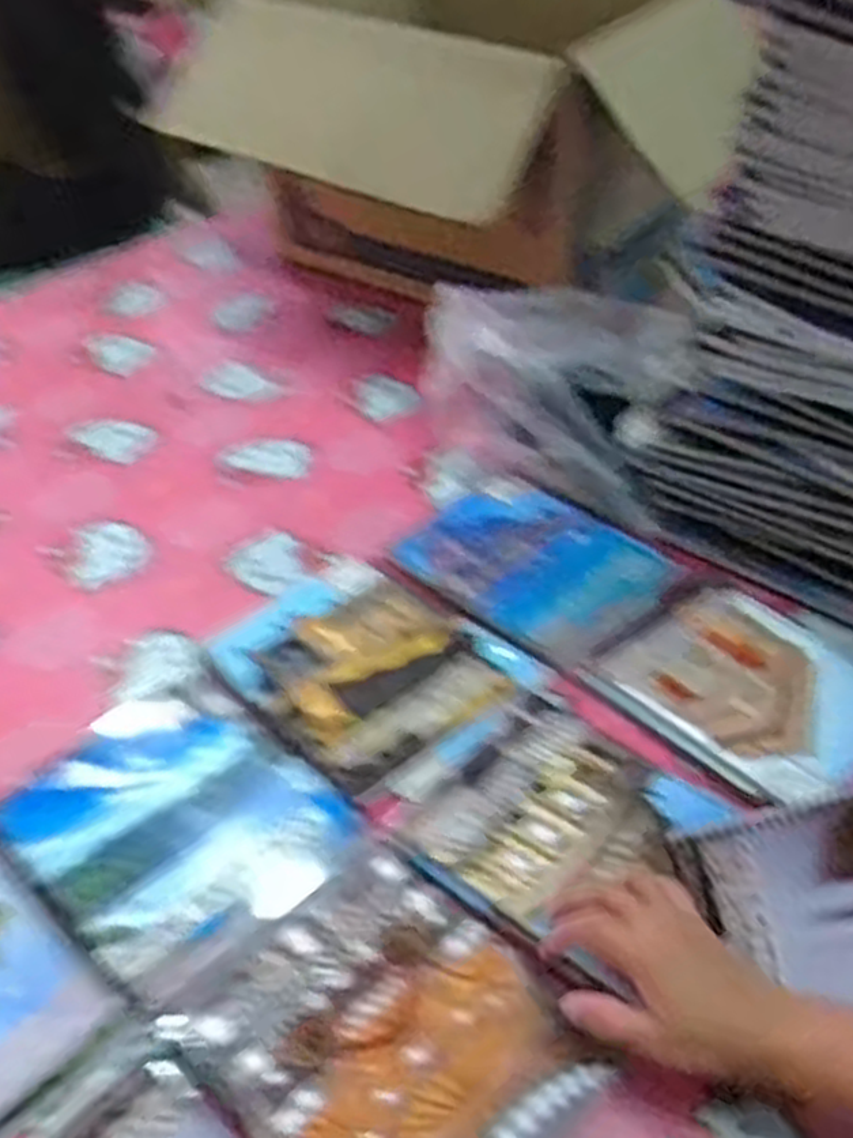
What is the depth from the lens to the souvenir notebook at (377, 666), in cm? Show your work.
Opposite edges: (288, 588), (462, 762)
Actual span parallel to the image plane ≈ 18.0 cm
Span in pixels = √((462 - 288)² + (762 - 588)²) = 246 px
Focal length ≈ 1020 px
Depth = focal length × actual span / span in pixels = 1020 × 18.0 / 246 = 74.6 cm
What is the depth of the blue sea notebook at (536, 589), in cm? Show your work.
Opposite edges: (392, 548), (681, 573)
Actual span parallel to the image plane ≈ 23.8 cm
Span in pixels = √((681 - 392)² + (573 - 548)²) = 290 px
Depth = focal length × actual span / span in pixels = 1020 × 23.8 / 290 = 83.7 cm
